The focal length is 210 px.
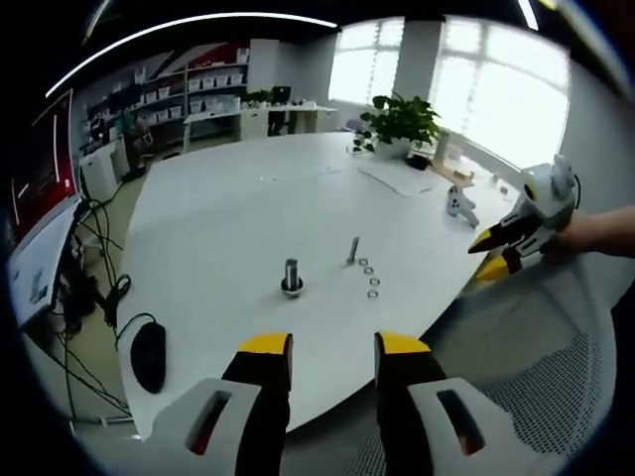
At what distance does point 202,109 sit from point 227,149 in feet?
14.548

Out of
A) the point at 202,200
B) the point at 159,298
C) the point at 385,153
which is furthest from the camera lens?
the point at 385,153

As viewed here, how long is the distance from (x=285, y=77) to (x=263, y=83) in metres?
0.567

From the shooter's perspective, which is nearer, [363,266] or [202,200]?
[363,266]

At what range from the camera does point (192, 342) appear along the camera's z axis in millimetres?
235

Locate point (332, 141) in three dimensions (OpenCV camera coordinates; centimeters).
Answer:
(1.4, -57.9, 112.3)

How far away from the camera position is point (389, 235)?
0.485m

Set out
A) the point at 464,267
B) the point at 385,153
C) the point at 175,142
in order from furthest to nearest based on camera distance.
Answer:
1. the point at 175,142
2. the point at 385,153
3. the point at 464,267

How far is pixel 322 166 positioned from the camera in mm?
775

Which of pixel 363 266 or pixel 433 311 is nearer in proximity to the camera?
pixel 433 311

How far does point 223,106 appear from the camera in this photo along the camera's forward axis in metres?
2.383

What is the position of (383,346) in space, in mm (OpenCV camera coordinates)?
(25, 49, 87)

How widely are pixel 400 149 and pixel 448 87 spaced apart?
2.081 metres

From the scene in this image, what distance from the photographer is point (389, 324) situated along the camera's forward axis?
0.307m

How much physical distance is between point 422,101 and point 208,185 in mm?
1033

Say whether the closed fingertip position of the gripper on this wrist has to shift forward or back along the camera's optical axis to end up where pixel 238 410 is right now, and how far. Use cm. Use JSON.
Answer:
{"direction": "back", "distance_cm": 8.1}

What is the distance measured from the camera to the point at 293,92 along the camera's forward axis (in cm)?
416.7

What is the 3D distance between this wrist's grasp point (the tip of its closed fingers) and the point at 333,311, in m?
0.202

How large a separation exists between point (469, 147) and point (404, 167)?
185.0 cm

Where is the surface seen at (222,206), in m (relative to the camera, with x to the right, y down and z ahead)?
(-0.284, -0.091, 0.498)

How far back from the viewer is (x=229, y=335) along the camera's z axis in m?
0.259

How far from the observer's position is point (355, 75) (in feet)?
9.737

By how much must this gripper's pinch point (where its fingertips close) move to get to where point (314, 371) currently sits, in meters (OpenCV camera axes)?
(-0.019, 0.123, 0.116)

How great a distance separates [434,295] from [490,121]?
2.591m

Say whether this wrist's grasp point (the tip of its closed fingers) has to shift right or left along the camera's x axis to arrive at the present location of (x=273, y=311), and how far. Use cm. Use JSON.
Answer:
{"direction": "left", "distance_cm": 8.6}

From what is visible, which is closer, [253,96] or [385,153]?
[385,153]

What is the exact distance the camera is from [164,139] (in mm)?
3282
